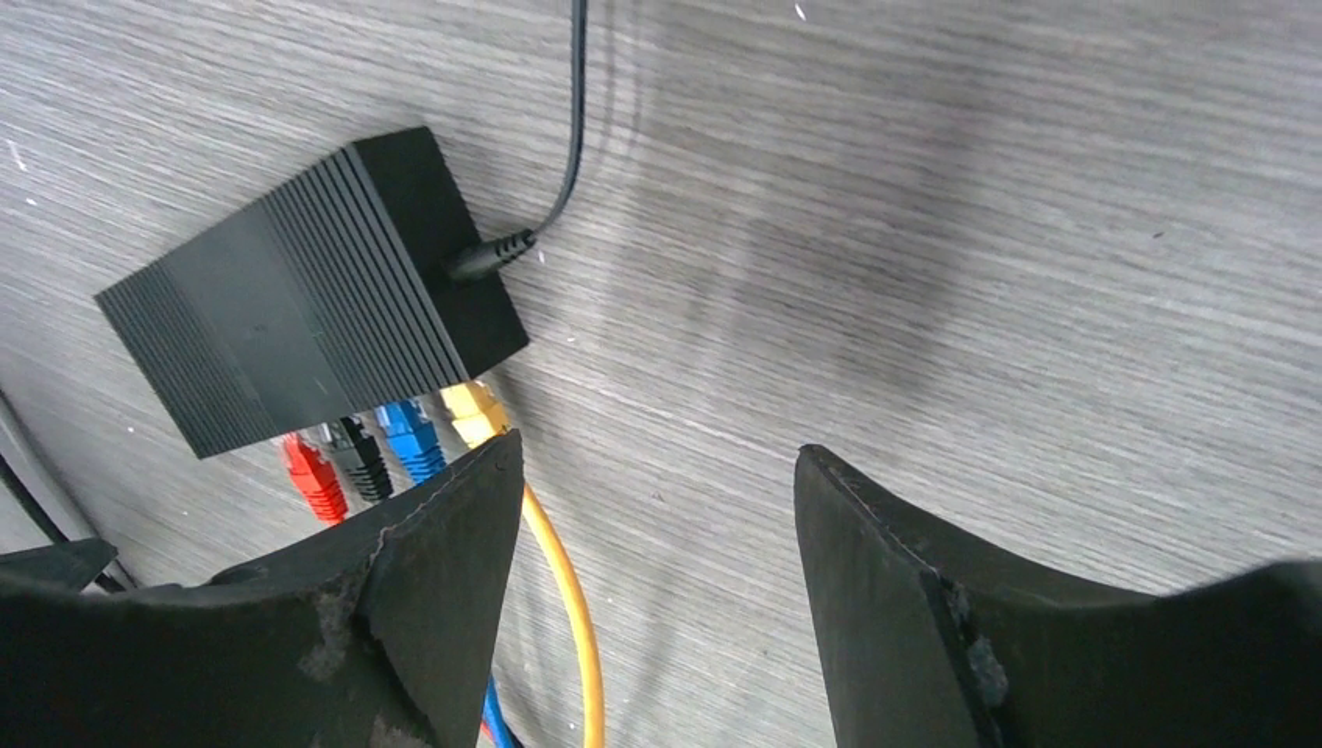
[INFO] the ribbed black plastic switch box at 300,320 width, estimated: 6.4 centimetres
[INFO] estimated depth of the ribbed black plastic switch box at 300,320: 19.3 centimetres
